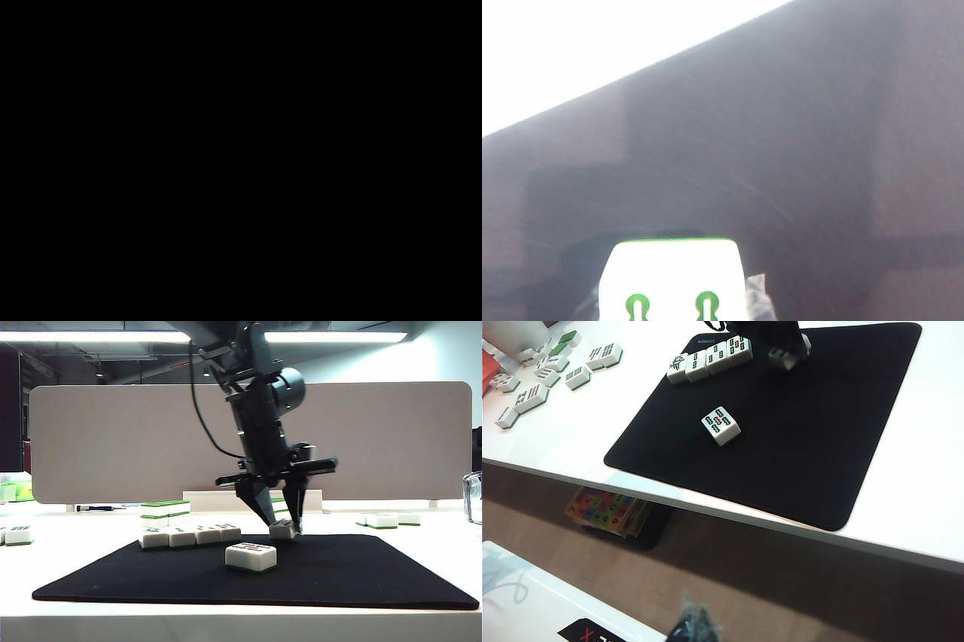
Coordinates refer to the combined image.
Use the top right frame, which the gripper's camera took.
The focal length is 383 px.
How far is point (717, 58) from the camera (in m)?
0.12
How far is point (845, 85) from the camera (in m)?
0.12
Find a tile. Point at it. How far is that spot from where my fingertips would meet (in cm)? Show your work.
Where the fingertips would meet: at (677, 300), depth ~ 9.5 cm
Tile: at (673, 294), depth ~ 8.7 cm
Forward = object depth - fingertip depth = 8.7 - 9.5 = -0.8 cm
Right of the fingertips ~ 0.0 cm
Down from the fingertips ~ -0.4 cm
Distance = sqrt(forward**2 + right**2 + down**2) = sqrt((-0.8)**2 + 0.0**2 + (-0.4)**2) = 0.9 cm
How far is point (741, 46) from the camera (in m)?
0.12
